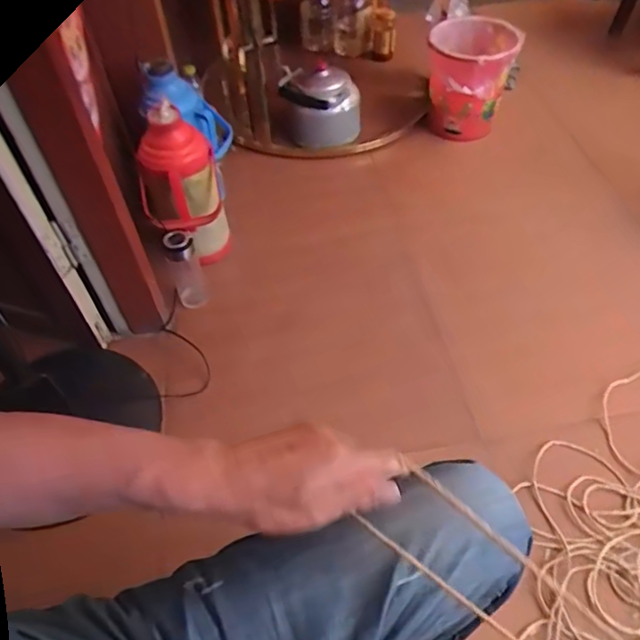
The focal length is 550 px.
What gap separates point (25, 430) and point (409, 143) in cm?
139.3

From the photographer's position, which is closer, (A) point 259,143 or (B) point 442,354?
(B) point 442,354

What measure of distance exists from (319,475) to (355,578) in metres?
0.122

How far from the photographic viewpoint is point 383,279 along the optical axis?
4.509 ft

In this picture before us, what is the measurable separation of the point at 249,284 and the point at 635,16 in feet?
5.557

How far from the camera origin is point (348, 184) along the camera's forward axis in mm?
1455

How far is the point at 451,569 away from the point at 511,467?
59.5 cm

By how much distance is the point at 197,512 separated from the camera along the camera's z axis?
0.401 m

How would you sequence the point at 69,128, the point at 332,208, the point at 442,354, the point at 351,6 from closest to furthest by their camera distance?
the point at 69,128 → the point at 442,354 → the point at 332,208 → the point at 351,6

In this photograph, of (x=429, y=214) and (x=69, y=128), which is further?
(x=429, y=214)

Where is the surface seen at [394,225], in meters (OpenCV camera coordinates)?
(0.191, -0.242, 1.415)

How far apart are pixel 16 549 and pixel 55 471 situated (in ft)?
2.281

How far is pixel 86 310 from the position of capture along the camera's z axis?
108.0 centimetres

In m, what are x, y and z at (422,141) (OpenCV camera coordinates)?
(0.294, -0.510, 1.572)

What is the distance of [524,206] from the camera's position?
4.592 ft

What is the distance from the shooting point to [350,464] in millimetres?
418

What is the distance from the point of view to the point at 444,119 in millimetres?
1585

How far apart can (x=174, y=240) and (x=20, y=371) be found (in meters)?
0.374

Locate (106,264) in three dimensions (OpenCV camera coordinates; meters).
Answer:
(-0.431, -0.112, 1.111)

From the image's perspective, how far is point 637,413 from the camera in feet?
3.440

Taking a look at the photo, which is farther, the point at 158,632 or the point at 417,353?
the point at 417,353

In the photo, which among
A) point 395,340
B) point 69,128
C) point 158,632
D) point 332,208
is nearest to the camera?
point 158,632

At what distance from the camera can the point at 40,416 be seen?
0.436 meters
